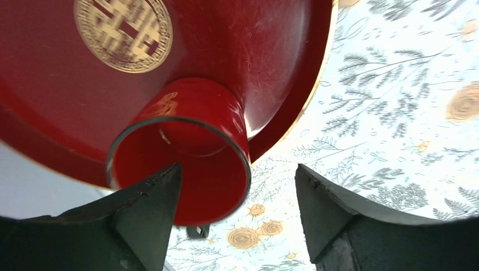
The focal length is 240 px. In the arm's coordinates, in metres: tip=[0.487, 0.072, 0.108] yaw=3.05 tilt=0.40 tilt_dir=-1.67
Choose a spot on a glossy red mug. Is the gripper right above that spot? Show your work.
Glossy red mug: pixel (197, 107)
Going straight down, the gripper lands at: (238, 116)
Error right in the picture ≈ -0.022 m
Error up in the picture ≈ 0.036 m
Picture right, in the arm's axes = (cos(yaw), sin(yaw)) = (cos(3.05), sin(3.05)) = (-0.996, 0.091)
Picture up, in the arm's axes = (-sin(yaw), cos(yaw)) = (-0.091, -0.996)
Move = error right × picture right + error up × picture up = -0.022 × (-0.996, 0.091) + 0.036 × (-0.091, -0.996) = (0.019, -0.038) m
New position = tip + move = (0.487, 0.072) + (0.019, -0.038) = (0.506, 0.034) m
Length of the move = √(0.019² + (-0.038)²) = 0.042 m
Lined up (within 0.02 m)? 0.042 ≥ 0.02, so no
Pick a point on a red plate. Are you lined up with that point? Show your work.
Red plate: pixel (282, 57)
Going straight down, the gripper lands at: (238, 116)
Error right in the picture ≈ 0.036 m
Error up in the picture ≈ 0.054 m
Picture right, in the arm's axes = (cos(yaw), sin(yaw)) = (cos(3.05), sin(3.05)) = (-0.996, 0.091)
Picture up, in the arm's axes = (-sin(yaw), cos(yaw)) = (-0.091, -0.996)
Move = error right × picture right + error up × picture up = 0.036 × (-0.996, 0.091) + 0.054 × (-0.091, -0.996) = (-0.041, -0.051) m
New position = tip + move = (0.487, 0.072) + (-0.041, -0.051) = (0.446, 0.021) m
Length of the move = √((-0.041)² + (-0.051)²) = 0.065 m
Lined up (within 0.02 m)? 0.065 ≥ 0.02, so no
